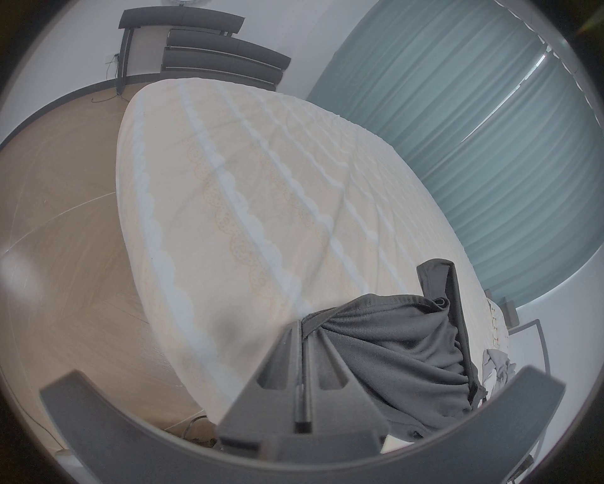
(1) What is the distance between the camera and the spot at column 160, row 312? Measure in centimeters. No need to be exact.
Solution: Its depth is about 8 centimeters.
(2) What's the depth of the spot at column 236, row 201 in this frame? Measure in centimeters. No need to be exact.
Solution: The spot at column 236, row 201 sits about 14 centimeters away.
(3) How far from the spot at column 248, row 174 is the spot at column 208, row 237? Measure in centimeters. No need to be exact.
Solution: I get 8 centimeters.
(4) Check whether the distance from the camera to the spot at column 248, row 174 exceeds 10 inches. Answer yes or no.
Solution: no
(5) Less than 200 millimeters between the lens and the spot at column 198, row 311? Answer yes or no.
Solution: yes
